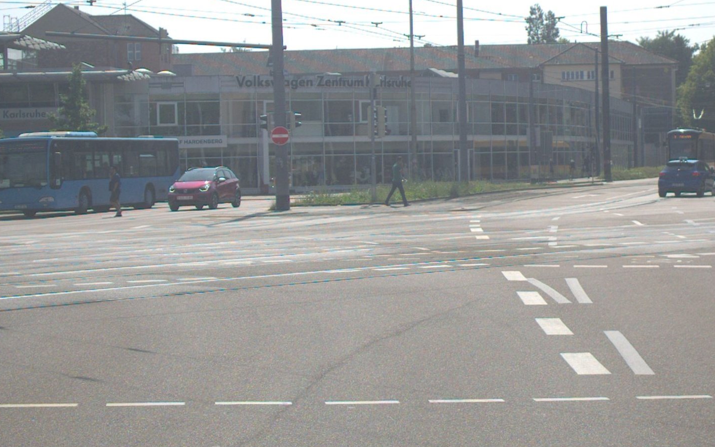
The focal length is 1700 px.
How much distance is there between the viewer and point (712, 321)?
1678 centimetres

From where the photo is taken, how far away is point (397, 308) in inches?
713

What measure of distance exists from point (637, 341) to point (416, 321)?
8.70 feet

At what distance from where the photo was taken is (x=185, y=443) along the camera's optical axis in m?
9.61

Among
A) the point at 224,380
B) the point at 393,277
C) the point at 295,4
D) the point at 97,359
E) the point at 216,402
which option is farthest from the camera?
the point at 295,4

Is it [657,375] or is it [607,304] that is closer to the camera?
[657,375]

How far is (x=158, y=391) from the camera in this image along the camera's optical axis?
38.6 feet

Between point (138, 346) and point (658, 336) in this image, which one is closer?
point (138, 346)

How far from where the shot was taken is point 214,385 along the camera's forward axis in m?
12.2

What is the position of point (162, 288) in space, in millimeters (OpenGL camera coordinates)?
(-2351, -782, -20643)

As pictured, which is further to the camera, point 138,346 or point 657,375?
point 138,346

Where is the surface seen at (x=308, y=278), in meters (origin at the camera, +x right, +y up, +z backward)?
(-0.64, -0.70, -21.96)

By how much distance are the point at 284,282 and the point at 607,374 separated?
29.5 ft

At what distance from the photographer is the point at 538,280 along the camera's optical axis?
21.4 metres

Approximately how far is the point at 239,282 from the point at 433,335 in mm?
6162

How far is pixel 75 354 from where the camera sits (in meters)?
14.1

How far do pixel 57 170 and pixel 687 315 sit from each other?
159 ft

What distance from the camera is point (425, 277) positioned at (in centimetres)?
2198

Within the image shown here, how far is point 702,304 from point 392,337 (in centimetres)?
428

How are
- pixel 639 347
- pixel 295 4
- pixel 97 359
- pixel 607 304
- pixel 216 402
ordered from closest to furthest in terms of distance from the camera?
pixel 216 402 < pixel 97 359 < pixel 639 347 < pixel 607 304 < pixel 295 4

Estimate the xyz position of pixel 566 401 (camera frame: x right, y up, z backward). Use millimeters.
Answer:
(1393, -1179, -11354)

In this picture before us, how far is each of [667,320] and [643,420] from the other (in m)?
6.74

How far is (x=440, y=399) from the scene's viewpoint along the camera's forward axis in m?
11.6
